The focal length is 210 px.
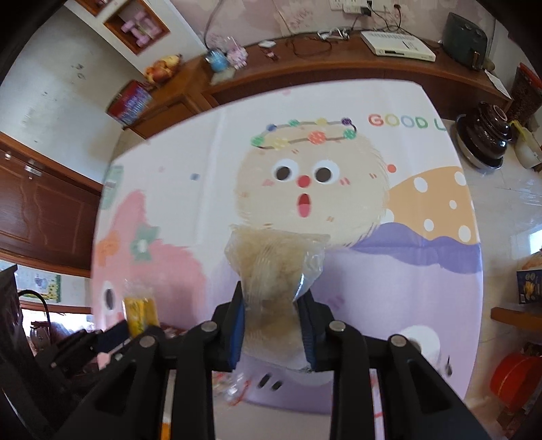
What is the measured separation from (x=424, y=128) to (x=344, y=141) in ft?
0.371

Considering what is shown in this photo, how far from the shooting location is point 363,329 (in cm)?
16.3

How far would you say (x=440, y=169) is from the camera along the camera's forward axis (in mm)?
165

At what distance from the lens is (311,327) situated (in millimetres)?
78

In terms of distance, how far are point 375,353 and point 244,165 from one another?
0.234m

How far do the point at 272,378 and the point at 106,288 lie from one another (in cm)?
34.9

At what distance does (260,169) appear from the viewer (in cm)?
23.4

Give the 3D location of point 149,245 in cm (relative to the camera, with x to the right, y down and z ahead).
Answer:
(-18.2, 1.9, 27.0)

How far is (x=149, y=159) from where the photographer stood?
32.2cm

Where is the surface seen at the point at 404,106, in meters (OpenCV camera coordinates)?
(0.174, -0.166, 0.192)

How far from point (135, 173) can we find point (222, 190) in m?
0.233

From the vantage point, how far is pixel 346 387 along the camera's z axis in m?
0.044

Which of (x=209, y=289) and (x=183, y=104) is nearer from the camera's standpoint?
(x=209, y=289)

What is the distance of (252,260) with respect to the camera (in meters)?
0.104

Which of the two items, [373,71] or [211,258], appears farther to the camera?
[373,71]

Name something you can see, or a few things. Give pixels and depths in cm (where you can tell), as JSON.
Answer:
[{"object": "white box", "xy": [396, 45]}, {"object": "dark pot", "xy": [484, 135]}, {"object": "fruit bowl", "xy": [163, 68]}, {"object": "wooden sideboard", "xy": [305, 71], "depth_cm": 68.3}, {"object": "red tin", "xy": [130, 101], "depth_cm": 68.7}]

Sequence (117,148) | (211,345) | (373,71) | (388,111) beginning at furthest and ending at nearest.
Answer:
(117,148)
(373,71)
(388,111)
(211,345)

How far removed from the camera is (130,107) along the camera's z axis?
0.706m
